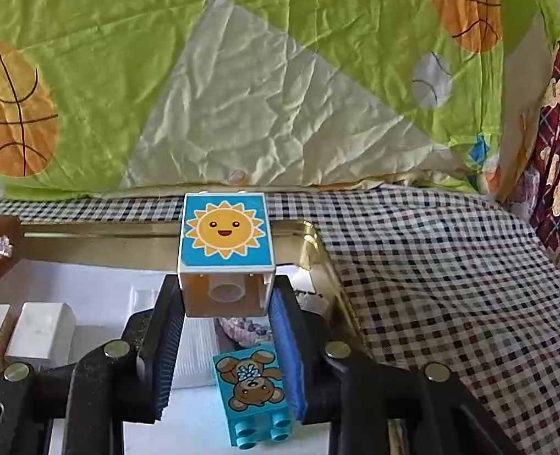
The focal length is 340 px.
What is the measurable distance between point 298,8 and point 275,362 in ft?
0.975

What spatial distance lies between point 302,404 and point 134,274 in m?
0.204

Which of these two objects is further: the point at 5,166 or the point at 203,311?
the point at 5,166

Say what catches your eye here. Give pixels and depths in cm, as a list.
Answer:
- turquoise bear block (253, 391): 13.7 cm
- checked cloth (440, 314): 22.9 cm

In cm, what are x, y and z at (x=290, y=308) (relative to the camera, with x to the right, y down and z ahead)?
(0.4, 2.5, 10.2)

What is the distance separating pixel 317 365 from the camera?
80 mm

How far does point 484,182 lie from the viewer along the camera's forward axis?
421 millimetres

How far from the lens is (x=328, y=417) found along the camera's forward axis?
7.3 centimetres

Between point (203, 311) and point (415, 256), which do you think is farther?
point (415, 256)

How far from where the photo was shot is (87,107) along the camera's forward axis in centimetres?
27.1

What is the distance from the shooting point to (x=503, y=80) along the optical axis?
0.344 metres

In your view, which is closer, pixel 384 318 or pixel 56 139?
pixel 384 318

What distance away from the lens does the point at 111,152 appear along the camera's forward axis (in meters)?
0.301

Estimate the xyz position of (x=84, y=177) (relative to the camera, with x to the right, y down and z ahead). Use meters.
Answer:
(-0.203, -0.050, 0.309)

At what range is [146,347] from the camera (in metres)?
0.079

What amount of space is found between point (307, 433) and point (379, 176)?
31.5 cm

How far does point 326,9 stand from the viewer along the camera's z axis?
28.0 cm

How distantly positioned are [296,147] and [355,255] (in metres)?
0.129
